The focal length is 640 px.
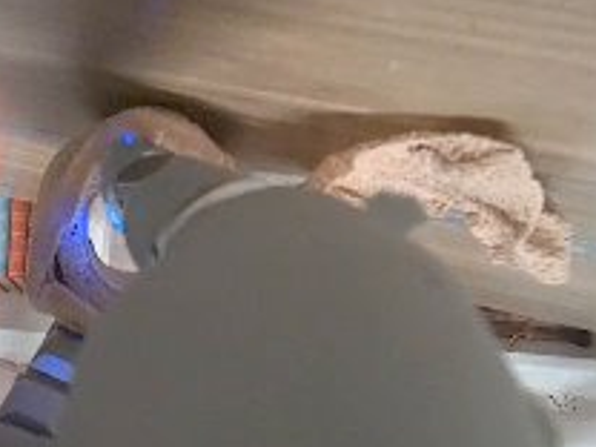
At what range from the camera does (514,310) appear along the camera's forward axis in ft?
1.62

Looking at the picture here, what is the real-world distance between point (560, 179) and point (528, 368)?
353 millimetres

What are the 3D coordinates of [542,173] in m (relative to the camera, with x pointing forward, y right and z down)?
(0.180, 0.052, -0.010)

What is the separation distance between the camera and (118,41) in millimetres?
133

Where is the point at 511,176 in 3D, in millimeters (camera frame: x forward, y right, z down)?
(159, 41, -8)

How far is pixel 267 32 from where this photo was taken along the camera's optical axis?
0.12 metres

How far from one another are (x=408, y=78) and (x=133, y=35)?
2.07 inches

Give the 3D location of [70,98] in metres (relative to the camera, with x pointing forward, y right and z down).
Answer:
(0.179, -0.065, -0.034)

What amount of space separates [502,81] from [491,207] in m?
0.05

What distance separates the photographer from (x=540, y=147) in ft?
0.53

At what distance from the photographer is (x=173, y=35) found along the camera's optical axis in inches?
5.00

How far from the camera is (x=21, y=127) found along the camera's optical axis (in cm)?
22.3

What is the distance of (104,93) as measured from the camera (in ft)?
0.56

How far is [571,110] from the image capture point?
0.459ft

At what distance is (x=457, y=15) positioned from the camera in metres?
0.11
